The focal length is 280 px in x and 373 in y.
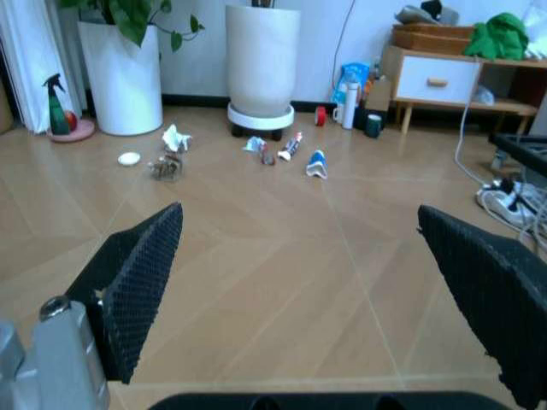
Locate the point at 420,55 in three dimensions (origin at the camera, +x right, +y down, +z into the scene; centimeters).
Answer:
(89.4, -67.4, 162.4)

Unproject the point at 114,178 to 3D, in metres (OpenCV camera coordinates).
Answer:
(-0.656, -0.085, 1.133)

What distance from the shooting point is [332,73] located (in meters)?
1.941

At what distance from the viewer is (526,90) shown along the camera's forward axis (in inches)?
73.11

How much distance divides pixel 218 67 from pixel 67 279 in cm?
145.4

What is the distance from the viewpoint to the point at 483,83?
1973 mm

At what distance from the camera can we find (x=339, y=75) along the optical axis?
76.52 inches

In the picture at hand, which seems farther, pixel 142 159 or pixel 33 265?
pixel 142 159

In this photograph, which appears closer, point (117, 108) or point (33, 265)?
point (33, 265)

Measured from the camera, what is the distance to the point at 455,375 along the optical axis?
24.20 inches

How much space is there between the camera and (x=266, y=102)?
1.455m

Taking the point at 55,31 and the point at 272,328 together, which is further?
the point at 55,31

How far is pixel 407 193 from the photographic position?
1.227 meters

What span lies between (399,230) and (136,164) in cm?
113.2

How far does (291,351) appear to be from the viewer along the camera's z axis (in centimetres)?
63.0

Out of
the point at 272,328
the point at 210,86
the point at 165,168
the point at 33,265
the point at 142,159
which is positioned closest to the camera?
the point at 272,328

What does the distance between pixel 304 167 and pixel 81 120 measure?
126.2 cm

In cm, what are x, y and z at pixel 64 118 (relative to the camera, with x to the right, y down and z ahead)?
(-103.9, -32.7, 135.5)

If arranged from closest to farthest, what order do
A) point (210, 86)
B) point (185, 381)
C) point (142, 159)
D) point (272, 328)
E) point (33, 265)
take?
point (185, 381), point (272, 328), point (33, 265), point (142, 159), point (210, 86)

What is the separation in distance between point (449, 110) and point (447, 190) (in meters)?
1.119

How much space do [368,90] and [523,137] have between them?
828 millimetres

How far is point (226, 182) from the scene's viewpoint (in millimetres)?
1179

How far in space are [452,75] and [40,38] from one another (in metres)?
2.247
